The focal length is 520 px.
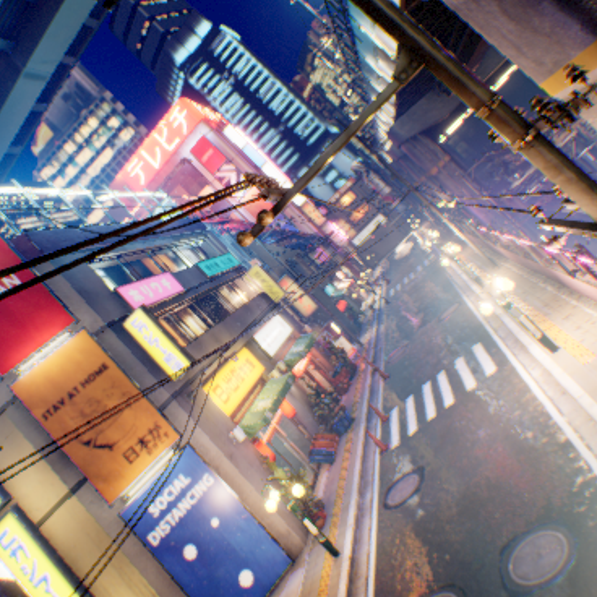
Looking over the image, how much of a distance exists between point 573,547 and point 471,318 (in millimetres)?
14309

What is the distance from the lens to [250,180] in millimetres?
4482

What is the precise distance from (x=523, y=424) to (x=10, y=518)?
1345 cm

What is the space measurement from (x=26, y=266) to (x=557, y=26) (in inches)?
326

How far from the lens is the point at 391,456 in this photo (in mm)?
16913

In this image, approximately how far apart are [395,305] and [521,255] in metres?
21.0

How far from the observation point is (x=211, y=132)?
62.8 metres

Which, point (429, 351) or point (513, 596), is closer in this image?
point (513, 596)

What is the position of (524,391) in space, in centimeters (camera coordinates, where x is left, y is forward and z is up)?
(-541, 1409, -226)

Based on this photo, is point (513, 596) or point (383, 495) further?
point (383, 495)

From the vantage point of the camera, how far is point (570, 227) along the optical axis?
16.5 feet

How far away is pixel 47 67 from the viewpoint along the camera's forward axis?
2519cm

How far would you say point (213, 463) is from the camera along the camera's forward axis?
15323 mm

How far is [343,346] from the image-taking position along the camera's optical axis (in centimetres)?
3201

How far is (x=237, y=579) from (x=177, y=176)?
56.9 meters

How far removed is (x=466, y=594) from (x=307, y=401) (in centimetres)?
1485

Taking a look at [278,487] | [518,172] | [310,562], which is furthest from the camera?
[518,172]

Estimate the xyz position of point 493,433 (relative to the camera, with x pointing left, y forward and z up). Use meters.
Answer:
(-4.47, 13.47, -3.18)

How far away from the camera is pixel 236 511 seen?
48.9ft

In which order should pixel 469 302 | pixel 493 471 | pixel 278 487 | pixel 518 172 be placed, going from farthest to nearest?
pixel 518 172 → pixel 469 302 → pixel 278 487 → pixel 493 471

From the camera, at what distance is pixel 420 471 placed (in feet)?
48.1

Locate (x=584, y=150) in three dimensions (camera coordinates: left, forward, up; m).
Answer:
(-19.08, 38.94, 10.32)

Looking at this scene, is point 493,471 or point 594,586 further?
point 493,471
